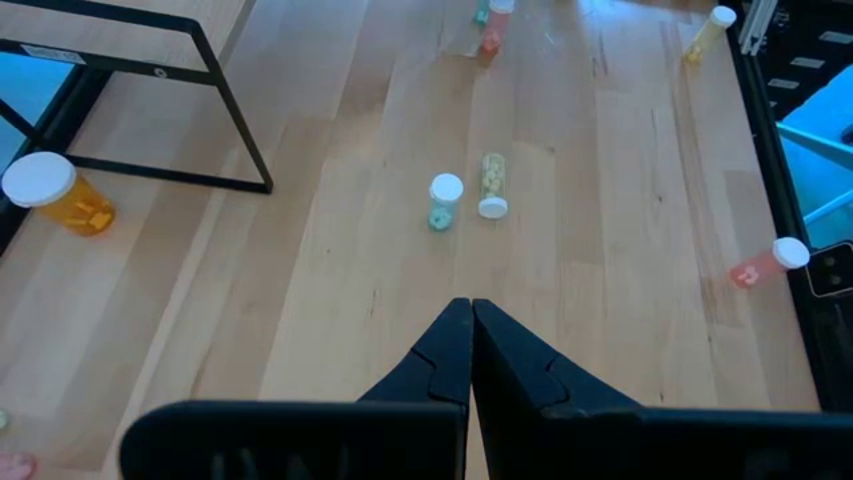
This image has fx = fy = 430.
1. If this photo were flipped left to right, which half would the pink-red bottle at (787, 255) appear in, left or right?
Left.
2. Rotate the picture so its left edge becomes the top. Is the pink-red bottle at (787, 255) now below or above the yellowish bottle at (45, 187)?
Below.
